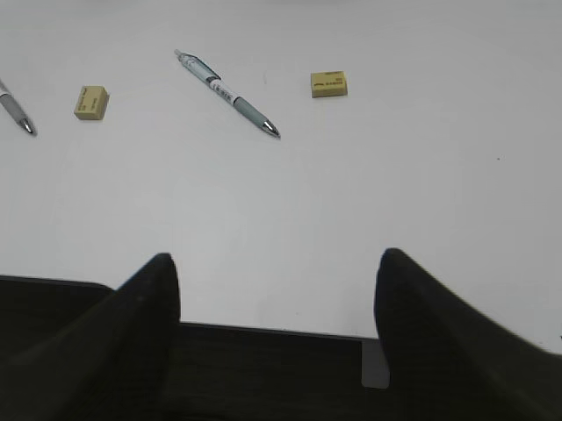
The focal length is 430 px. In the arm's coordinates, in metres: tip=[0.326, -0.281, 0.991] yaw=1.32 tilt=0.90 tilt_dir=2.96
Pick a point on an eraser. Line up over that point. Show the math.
Eraser: pixel (328, 83)
Spot straight below the gripper: (307, 399)
Error right in the image: about 0.038 m
Error up in the image: about 0.244 m
Image right, in the arm's axes = (cos(yaw), sin(yaw)) = (cos(1.32), sin(1.32)) = (0.248, 0.969)
Image up, in the arm's axes = (-sin(yaw), cos(yaw)) = (-0.969, 0.248)
Move = error right * image right + error up * image up = 0.038 * (0.248, 0.969) + 0.244 * (-0.969, 0.248) = (-0.227, 0.097) m
New position = tip + move = (0.326, -0.281) + (-0.227, 0.097) = (0.099, -0.184) m
Length of the move = sqrt((-0.227)^2 + 0.097^2) = 0.247 m
Already lined up (within 0.02 m)? 0.247 >= 0.02, so no
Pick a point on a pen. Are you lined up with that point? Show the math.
Pen: pixel (191, 63)
Spot straight below the gripper: (307, 399)
Error right in the image: about -0.095 m
Error up in the image: about 0.279 m
Image right, in the arm's axes = (cos(yaw), sin(yaw)) = (cos(1.32), sin(1.32)) = (0.248, 0.969)
Image up, in the arm's axes = (-sin(yaw), cos(yaw)) = (-0.969, 0.248)
Move = error right * image right + error up * image up = -0.095 * (0.248, 0.969) + 0.279 * (-0.969, 0.248) = (-0.294, -0.023) m
New position = tip + move = (0.326, -0.281) + (-0.294, -0.023) = (0.032, -0.304) m
Length of the move = sqrt((-0.294)^2 + (-0.023)^2) = 0.295 m
Lined up (within 0.02 m)? 0.295 >= 0.02, so no
